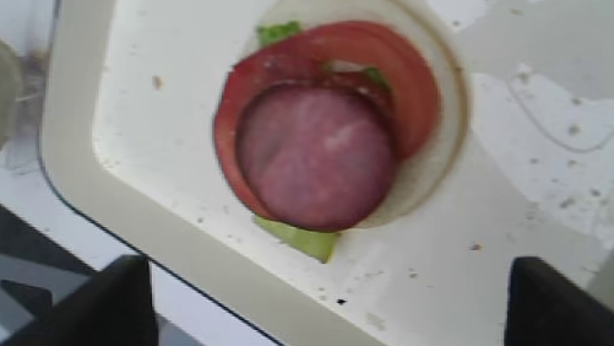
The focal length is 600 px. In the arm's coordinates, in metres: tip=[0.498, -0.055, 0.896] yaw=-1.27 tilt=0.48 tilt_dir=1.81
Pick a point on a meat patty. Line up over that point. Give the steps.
Meat patty: pixel (316, 150)
Spot straight below the gripper: (477, 129)
Gap right in the image ≈ -0.046 m
Gap up in the image ≈ -0.003 m
Image right, in the arm's axes = (cos(yaw), sin(yaw)) = (cos(-1.27), sin(-1.27)) = (0.296, -0.955)
Image up, in the arm's axes = (-sin(yaw), cos(yaw)) = (0.955, 0.296)
Move = gap right × image right + gap up × image up = -0.046 × (0.296, -0.955) + (-0.003) × (0.955, 0.296) = (-0.016, 0.043) m
Goal = tip + move = (0.498, -0.055) + (-0.016, 0.043) = (0.482, -0.012) m
Distance to move = √((-0.016)² + 0.043²) = 0.046 m
Lined up before moving (within 0.02 m)? 0.046 ≥ 0.02, so no
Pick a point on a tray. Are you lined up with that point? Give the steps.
Tray: pixel (586, 168)
Spot straight below the gripper: (477, 129)
Gap right in the image ≈ 0.037 m
Gap up in the image ≈ -0.008 m
Image right, in the arm's axes = (cos(yaw), sin(yaw)) = (cos(-1.27), sin(-1.27)) = (0.296, -0.955)
Image up, in the arm's axes = (-sin(yaw), cos(yaw)) = (0.955, 0.296)
Move = gap right × image right + gap up × image up = 0.037 × (0.296, -0.955) + (-0.008) × (0.955, 0.296) = (0.003, -0.038) m
Goal = tip + move = (0.498, -0.055) + (0.003, -0.038) = (0.501, -0.093) m
Distance to move = √(0.003² + (-0.038)²) = 0.038 m
Lined up (within 0.02 m)? 0.038 ≥ 0.02, so no
